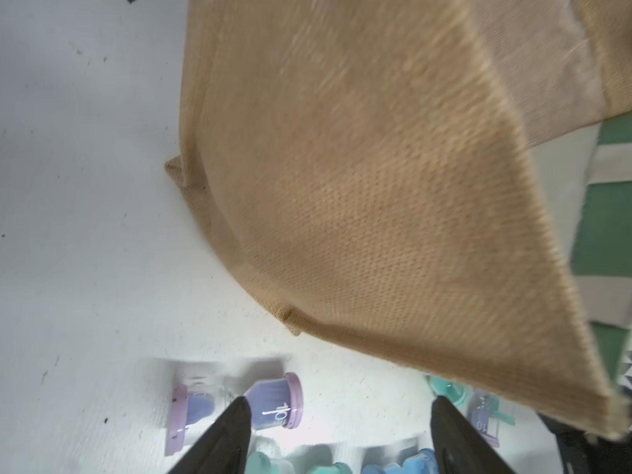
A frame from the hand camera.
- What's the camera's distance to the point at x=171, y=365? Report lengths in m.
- It's 0.228 metres away.
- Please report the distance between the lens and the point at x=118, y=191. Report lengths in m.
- It's roughly 0.224 metres from the lens.
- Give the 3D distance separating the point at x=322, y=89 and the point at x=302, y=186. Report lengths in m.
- Around 0.030 metres.
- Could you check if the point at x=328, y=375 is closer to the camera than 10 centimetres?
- No.
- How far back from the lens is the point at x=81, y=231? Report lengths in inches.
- It's 8.3 inches away.
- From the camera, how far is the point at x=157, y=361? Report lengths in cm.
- 22.3 centimetres from the camera.
